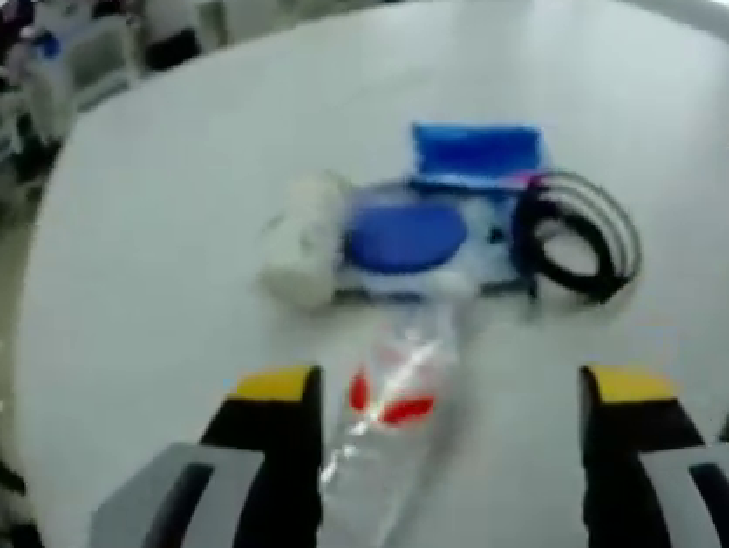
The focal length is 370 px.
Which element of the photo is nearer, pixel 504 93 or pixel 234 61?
pixel 504 93

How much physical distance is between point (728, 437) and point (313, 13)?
11.226 feet

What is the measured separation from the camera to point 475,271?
272mm

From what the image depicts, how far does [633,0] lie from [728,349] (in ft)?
8.310

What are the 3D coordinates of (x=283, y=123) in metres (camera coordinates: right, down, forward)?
(-0.121, -0.204, 0.484)

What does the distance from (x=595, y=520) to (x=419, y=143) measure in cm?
33.8

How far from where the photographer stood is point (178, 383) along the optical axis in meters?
0.254

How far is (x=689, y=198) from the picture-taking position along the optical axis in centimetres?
29.3

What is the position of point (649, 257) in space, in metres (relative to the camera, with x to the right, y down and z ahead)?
(0.250, -0.006, 0.260)

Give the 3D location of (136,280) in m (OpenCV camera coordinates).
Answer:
(-0.234, 0.016, 0.327)

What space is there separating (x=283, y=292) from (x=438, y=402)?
0.124m

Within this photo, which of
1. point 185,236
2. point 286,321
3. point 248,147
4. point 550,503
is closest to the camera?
point 550,503

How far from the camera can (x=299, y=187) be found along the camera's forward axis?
258mm

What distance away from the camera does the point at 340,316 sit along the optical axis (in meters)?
0.277

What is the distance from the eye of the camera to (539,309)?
253 mm

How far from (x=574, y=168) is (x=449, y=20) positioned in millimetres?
725

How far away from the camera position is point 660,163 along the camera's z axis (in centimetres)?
33.9

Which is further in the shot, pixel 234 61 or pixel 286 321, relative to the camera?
pixel 234 61

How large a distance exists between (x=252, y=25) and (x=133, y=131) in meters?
2.592

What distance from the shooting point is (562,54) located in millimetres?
597

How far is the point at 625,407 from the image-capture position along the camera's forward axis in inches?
2.82

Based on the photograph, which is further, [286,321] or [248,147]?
[248,147]

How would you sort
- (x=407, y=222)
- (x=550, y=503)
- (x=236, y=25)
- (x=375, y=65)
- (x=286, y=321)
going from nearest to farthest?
(x=550, y=503) < (x=286, y=321) < (x=407, y=222) < (x=375, y=65) < (x=236, y=25)
